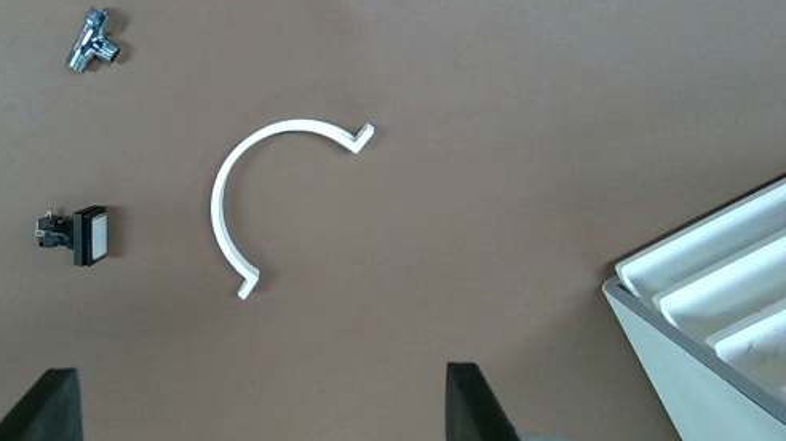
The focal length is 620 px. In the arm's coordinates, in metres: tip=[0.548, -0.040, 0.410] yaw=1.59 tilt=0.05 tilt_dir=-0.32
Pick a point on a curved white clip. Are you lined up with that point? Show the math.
Curved white clip: at (297, 125)
Spot straight below the gripper: (301, 151)
Offset right in the image ≈ -0.003 m
Offset up in the image ≈ 0.025 m
Image right, in the arm's axes = (cos(yaw), sin(yaw)) = (cos(1.59), sin(1.59)) = (-0.019, 1.000)
Image up, in the arm's axes = (-sin(yaw), cos(yaw)) = (-1.000, -0.019)
Move = offset right × image right + offset up × image up = -0.003 × (-0.019, 1.000) + 0.025 × (-1.000, -0.019) = (-0.025, -0.003) m
New position = tip + move = (0.548, -0.040) + (-0.025, -0.003) = (0.523, -0.043) m
Distance to move = √((-0.025)² + (-0.003)²) = 0.025 m
Lined up (within 0.02 m)? 0.025 ≥ 0.02, so no
